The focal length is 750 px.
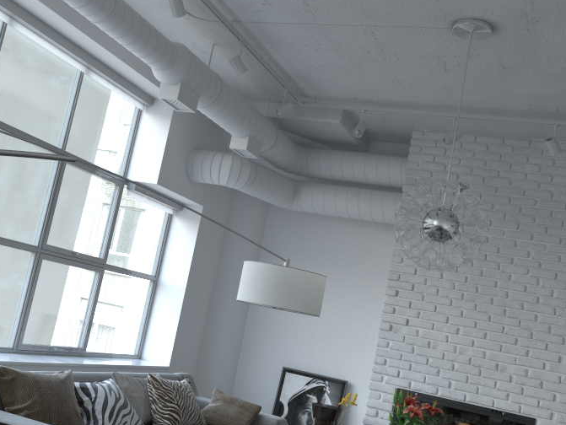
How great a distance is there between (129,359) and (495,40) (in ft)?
14.1

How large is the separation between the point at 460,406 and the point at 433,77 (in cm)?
282

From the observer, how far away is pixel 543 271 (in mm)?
6438

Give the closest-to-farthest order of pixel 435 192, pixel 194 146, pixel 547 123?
pixel 435 192
pixel 547 123
pixel 194 146

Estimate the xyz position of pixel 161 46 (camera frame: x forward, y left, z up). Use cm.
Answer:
(496, 81, 111)

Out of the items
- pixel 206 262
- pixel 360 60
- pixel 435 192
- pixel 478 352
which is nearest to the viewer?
pixel 435 192

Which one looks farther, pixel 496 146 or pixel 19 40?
pixel 19 40

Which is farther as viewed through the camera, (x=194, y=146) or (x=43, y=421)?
(x=194, y=146)

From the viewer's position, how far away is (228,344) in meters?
7.73

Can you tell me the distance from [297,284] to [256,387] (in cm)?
436

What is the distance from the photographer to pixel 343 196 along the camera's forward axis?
730 centimetres

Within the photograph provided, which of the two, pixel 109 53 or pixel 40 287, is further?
pixel 40 287

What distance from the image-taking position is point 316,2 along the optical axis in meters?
4.75

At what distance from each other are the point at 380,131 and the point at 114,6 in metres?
3.60

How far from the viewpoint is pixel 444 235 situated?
4249mm

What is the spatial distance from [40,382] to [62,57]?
8.92ft

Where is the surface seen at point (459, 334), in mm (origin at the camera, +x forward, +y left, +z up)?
(6585, -1535, -1061)

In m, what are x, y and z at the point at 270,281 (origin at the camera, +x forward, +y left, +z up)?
(3.61, 0.06, -0.33)

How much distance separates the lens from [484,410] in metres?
6.38

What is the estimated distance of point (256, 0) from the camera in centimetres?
490

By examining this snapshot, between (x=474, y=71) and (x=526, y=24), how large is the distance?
0.91 m

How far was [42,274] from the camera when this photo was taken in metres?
23.5

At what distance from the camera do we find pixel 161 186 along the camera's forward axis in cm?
659
